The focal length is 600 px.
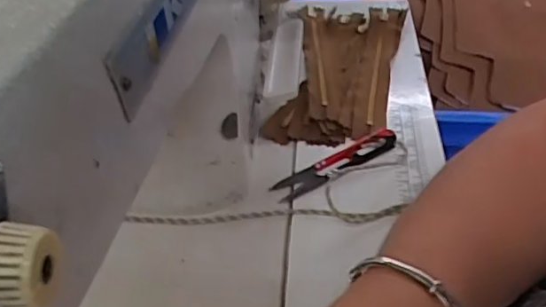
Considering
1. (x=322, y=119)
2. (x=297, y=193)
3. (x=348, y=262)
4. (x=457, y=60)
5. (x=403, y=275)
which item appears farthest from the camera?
(x=457, y=60)

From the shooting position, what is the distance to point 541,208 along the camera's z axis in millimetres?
313

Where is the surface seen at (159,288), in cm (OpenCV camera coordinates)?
(-6.9, 8.2, 36.2)

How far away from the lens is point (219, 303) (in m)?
0.350

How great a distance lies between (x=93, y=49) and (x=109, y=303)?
21.6 cm

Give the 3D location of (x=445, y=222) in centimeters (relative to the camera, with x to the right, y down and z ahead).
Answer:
(8.8, 3.5, 30.9)

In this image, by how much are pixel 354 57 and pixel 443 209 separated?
27.9 centimetres

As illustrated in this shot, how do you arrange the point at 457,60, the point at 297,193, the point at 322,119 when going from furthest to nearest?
1. the point at 457,60
2. the point at 322,119
3. the point at 297,193

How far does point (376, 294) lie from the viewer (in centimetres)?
28.3

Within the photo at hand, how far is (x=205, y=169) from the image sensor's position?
1.252 ft

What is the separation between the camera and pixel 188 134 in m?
0.362

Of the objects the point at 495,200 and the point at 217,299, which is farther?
the point at 217,299

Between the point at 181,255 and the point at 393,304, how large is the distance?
0.155 m

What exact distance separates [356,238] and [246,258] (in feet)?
0.238

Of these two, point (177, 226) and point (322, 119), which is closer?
point (177, 226)

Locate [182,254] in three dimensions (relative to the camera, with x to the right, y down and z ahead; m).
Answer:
(-0.058, 0.064, 0.380)

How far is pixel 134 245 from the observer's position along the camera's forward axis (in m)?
0.386

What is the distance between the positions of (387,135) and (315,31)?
0.559ft

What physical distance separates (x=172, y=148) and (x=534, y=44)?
527 millimetres

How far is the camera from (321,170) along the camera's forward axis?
1.423ft

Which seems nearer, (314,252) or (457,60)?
(314,252)

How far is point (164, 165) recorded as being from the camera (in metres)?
0.374

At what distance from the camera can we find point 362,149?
1.461ft
